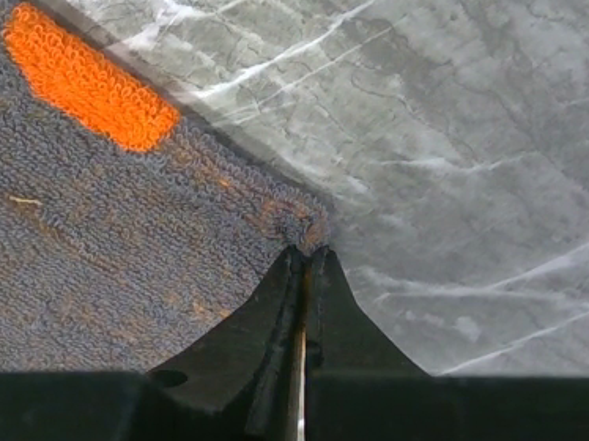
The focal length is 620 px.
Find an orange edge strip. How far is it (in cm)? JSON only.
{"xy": [71, 77], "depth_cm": 12.9}
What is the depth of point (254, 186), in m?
0.141
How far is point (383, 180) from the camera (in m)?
0.141
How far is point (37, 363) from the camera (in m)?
0.170
